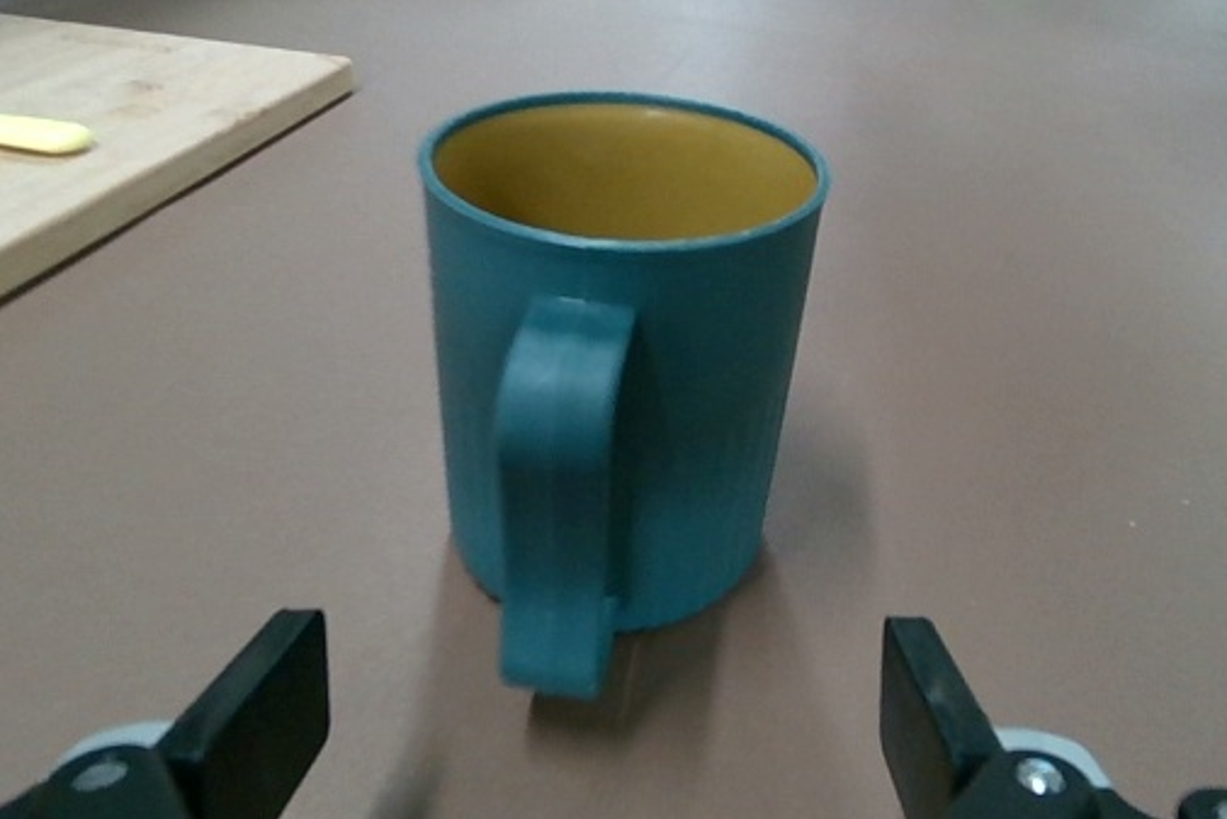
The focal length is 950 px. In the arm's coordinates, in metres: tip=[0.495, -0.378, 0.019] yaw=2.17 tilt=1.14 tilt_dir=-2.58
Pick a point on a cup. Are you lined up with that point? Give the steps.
Cup: at (620, 368)
Spot straight below the gripper: (609, 631)
Gap right in the picture ≈ -0.001 m
Gap up in the picture ≈ 0.008 m
Picture right, in the arm's axes = (cos(yaw), sin(yaw)) = (cos(2.17), sin(2.17)) = (-0.564, 0.826)
Picture up, in the arm's axes = (-sin(yaw), cos(yaw)) = (-0.826, -0.564)
Move = gap right · picture right + gap up · picture up = -0.001 · (-0.564, 0.826) + 0.008 · (-0.826, -0.564) = (-0.006, -0.005) m
Goal = tip + move = (0.495, -0.378) + (-0.006, -0.005) = (0.489, -0.383) m
Distance to move = √((-0.006)² + (-0.005)²) = 0.008 m
Lined up (within 0.02 m)? 0.008 < 0.02, so yes
